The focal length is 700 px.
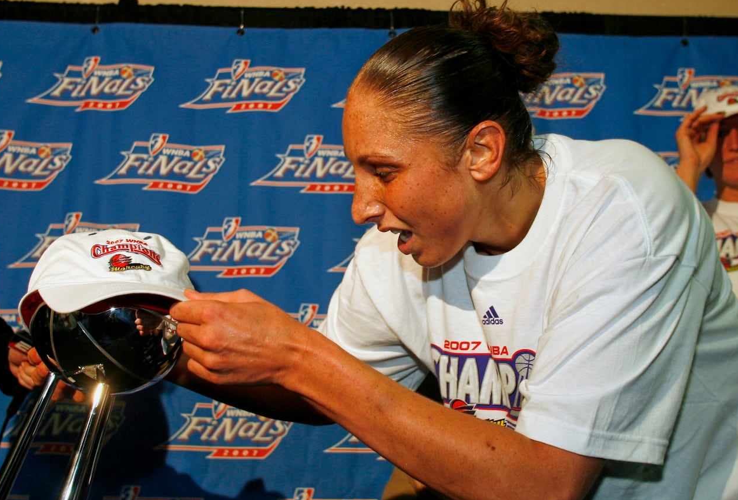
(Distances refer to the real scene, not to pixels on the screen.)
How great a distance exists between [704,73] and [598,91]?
0.37 m

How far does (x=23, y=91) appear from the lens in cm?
231

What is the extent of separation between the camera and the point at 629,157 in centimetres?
103

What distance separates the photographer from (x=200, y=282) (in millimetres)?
2260

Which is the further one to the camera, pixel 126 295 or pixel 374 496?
pixel 374 496

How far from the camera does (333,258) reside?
7.41 feet

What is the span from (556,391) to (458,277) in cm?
35

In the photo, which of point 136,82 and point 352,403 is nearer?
point 352,403

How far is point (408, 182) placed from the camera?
3.48 ft

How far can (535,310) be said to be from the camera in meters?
1.09

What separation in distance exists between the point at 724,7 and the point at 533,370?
2303mm

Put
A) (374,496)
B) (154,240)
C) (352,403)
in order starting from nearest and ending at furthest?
1. (352,403)
2. (154,240)
3. (374,496)

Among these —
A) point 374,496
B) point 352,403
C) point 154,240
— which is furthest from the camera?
point 374,496

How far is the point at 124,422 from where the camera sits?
2.18 metres

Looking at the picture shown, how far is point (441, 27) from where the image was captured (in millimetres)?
1111

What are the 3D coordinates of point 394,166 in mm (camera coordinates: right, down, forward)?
(39, -125, 1064)

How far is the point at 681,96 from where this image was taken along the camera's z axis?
2.39 meters

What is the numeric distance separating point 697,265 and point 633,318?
17 centimetres

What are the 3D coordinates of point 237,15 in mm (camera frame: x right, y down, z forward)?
(-435, -776, 2357)

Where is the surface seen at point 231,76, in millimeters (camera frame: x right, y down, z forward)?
(-454, -569, 2336)

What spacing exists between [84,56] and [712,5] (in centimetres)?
227

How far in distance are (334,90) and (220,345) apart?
1543mm

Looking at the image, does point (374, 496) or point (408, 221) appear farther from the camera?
point (374, 496)
